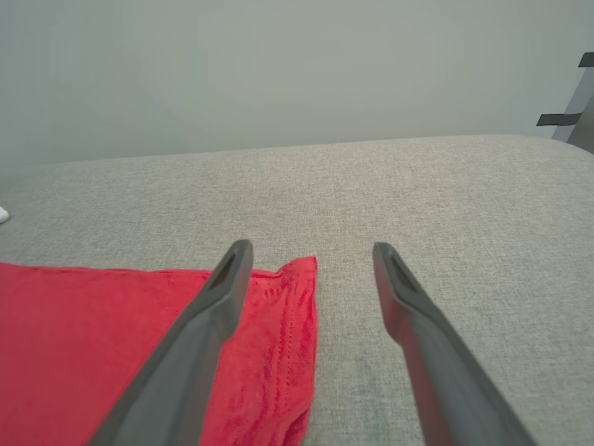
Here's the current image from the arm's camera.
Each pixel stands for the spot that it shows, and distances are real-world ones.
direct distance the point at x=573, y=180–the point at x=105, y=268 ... 38.4 centimetres.
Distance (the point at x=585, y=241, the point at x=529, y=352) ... 11.1 centimetres.
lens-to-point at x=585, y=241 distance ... 20.2 centimetres.
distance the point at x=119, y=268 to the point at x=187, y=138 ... 39.8 centimetres.
